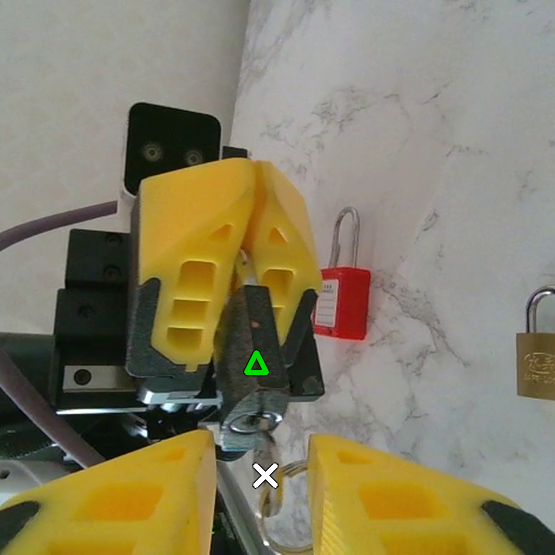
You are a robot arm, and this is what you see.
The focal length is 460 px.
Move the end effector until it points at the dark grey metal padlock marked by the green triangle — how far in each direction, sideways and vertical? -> left 0.001 meters and up 0.013 meters
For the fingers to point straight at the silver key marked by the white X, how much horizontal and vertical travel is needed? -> right 0.001 meters and down 0.011 meters
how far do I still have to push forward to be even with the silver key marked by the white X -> approx. 0.005 meters
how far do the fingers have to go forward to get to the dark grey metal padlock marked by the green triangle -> approx. 0.013 meters
